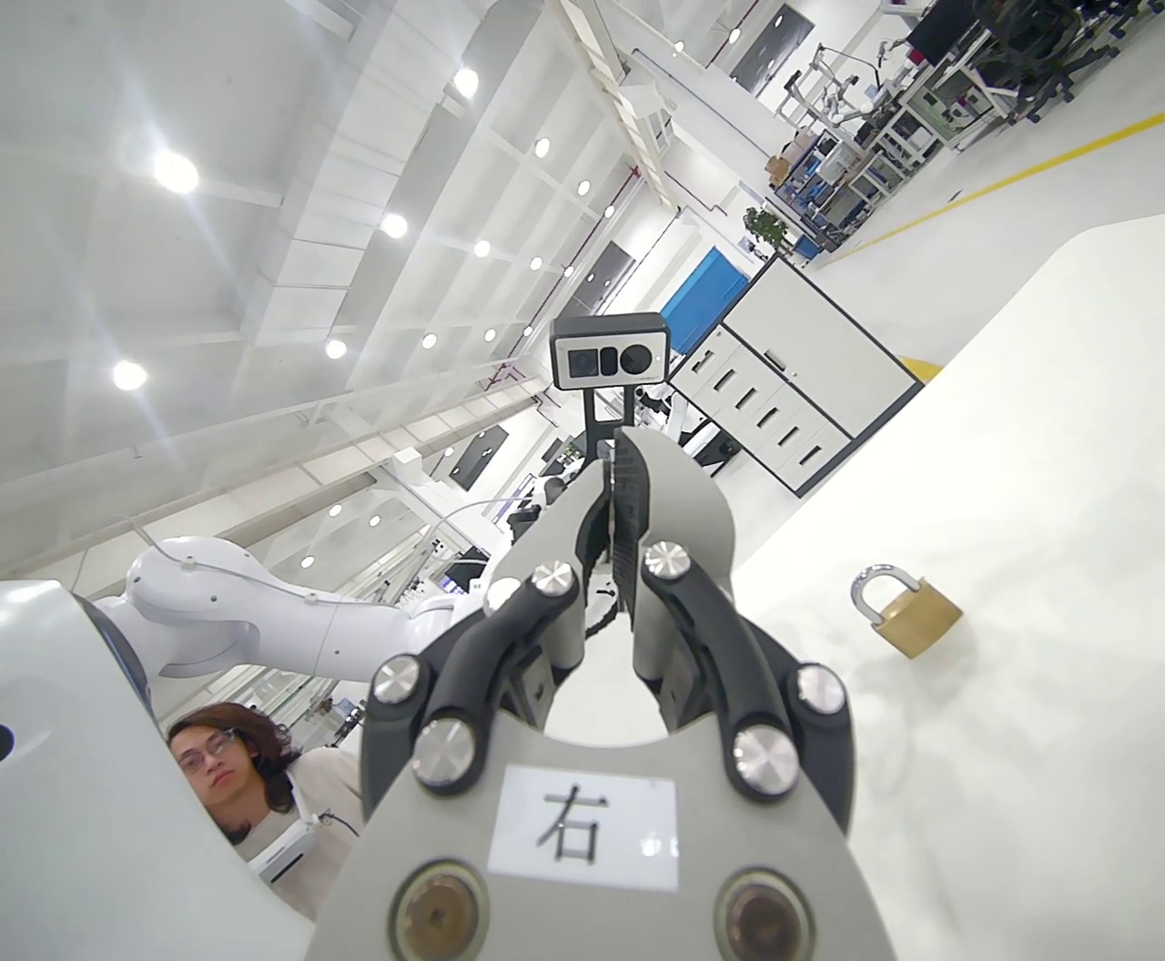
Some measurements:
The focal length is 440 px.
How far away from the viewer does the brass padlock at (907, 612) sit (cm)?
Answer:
About 26.4 cm.
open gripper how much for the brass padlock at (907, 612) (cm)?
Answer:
About 4.5 cm across.
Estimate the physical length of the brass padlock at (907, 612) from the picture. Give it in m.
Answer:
Around 0.063 m, longest side.
